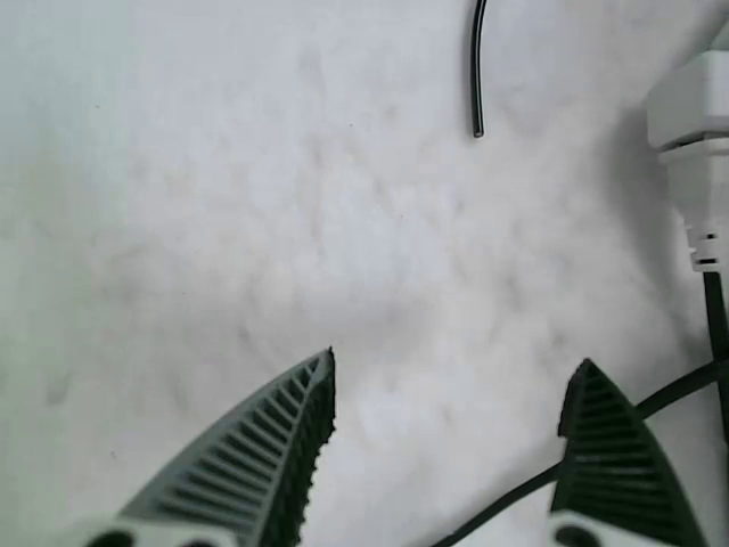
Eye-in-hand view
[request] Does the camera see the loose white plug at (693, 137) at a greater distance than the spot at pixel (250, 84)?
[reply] No.
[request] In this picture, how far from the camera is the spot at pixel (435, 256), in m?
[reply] 0.173 m.
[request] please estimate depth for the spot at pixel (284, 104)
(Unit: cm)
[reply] 18.1 cm.
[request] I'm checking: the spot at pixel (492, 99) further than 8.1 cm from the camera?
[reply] Yes.
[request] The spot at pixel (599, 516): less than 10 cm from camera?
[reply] Yes.
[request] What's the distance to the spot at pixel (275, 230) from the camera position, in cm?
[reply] 17.7 cm.
